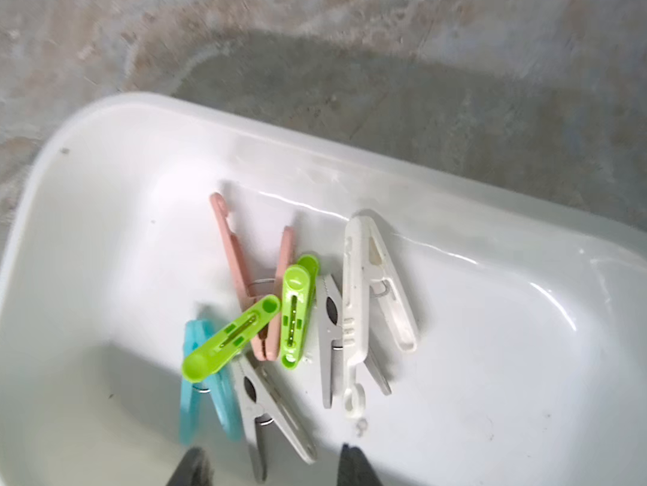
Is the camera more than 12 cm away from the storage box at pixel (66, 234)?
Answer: yes
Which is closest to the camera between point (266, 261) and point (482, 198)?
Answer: point (482, 198)
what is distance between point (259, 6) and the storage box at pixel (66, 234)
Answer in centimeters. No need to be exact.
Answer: 15 cm
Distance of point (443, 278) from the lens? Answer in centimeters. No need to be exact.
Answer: 19 cm
